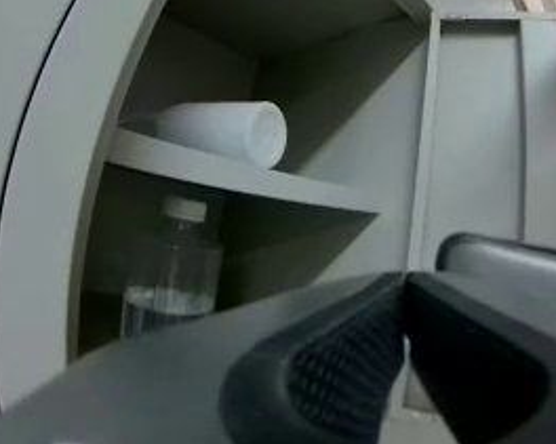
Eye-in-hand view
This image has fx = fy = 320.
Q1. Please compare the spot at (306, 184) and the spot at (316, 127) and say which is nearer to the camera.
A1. spot at (306, 184)

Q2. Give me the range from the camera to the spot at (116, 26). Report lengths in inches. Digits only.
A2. 4.8

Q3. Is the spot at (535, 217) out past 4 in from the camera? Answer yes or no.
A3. Yes

